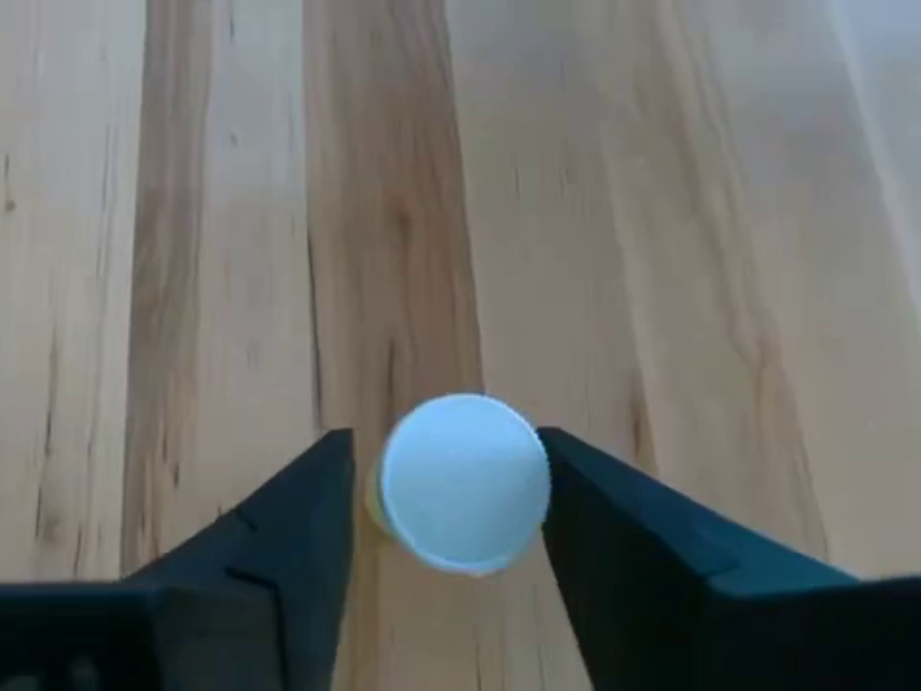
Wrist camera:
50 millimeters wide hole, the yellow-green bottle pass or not yes
